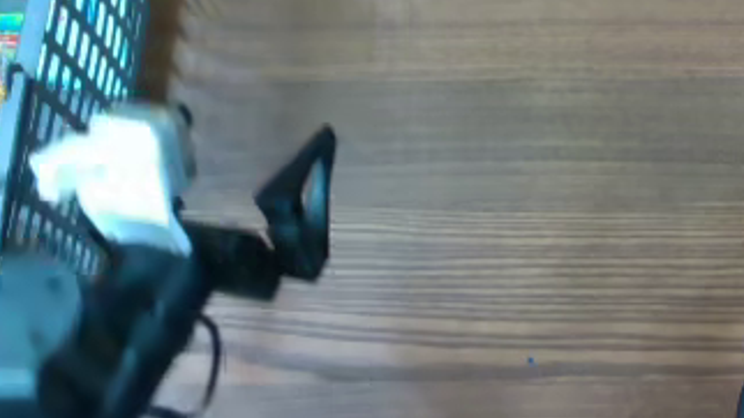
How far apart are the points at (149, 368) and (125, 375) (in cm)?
1.3
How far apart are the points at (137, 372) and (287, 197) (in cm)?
11.3
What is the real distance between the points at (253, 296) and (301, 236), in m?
0.052
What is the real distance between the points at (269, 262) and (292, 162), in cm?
5.7
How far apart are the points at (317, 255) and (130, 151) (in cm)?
12.8
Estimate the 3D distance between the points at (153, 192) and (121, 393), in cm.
10.8
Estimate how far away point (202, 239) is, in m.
0.544
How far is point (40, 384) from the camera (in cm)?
44.0
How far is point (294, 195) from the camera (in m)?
0.558
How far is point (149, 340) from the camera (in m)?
0.532
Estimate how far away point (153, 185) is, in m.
0.568
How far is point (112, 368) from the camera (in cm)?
49.1
